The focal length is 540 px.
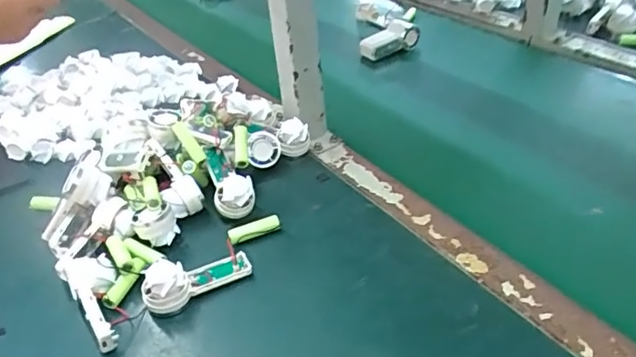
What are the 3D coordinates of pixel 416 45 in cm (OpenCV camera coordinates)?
(16.6, -22.3, 91.2)

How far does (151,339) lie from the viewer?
0.459m

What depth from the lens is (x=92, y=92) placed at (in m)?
0.819

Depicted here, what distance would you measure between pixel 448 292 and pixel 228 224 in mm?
235

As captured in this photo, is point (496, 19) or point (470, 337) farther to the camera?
point (496, 19)

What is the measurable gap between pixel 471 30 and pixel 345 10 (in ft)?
0.963

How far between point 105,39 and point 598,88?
964 millimetres

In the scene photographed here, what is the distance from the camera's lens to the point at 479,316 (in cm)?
44.1

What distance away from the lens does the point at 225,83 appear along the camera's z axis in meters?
0.839

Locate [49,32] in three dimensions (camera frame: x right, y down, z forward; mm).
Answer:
(-614, -335, 1241)

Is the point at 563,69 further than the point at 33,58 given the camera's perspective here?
No

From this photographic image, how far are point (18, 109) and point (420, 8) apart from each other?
0.713 m

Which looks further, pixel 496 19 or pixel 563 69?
pixel 496 19

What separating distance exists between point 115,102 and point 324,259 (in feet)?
1.466

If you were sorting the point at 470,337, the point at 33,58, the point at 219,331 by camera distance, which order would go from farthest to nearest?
1. the point at 33,58
2. the point at 219,331
3. the point at 470,337

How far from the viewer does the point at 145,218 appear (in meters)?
0.534

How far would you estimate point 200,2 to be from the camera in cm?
132.7

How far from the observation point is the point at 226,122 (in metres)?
0.677

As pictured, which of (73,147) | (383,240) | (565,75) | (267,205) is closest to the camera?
(383,240)

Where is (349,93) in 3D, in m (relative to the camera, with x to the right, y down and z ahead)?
(0.049, -0.132, 0.847)

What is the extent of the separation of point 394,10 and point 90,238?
32.05 inches

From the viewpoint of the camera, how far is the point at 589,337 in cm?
41.1

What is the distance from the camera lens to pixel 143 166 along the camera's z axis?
571mm
